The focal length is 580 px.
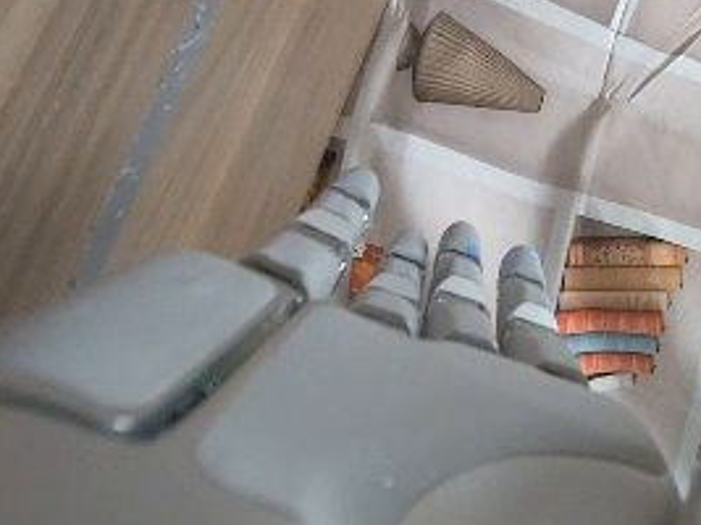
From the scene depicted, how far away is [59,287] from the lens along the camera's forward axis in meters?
0.259

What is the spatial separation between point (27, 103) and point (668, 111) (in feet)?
1.547

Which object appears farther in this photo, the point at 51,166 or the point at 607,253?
the point at 607,253

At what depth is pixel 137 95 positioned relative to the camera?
24.8 centimetres

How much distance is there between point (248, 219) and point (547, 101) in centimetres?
27.3

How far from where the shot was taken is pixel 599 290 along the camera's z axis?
491 millimetres

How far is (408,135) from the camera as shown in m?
0.504

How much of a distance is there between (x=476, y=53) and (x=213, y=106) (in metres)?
0.273

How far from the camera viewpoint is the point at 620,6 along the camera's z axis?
0.480 meters

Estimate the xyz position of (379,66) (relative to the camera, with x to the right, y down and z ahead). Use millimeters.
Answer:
(26, -155, 505)

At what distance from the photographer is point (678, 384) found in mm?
471

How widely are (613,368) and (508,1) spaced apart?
324 millimetres

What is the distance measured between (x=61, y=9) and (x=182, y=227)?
0.143 metres

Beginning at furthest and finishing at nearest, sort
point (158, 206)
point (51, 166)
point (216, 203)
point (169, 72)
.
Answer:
1. point (216, 203)
2. point (158, 206)
3. point (169, 72)
4. point (51, 166)

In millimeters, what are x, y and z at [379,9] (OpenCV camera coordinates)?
(25, -197, 491)

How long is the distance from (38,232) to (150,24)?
0.248 ft

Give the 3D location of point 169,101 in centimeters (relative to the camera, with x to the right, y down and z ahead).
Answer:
(-7.0, -6.3, 26.9)

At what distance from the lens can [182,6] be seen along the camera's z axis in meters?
0.248

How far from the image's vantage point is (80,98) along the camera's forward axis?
221 mm

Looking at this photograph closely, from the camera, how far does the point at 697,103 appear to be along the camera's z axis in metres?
0.470

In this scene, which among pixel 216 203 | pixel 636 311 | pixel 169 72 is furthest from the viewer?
pixel 636 311
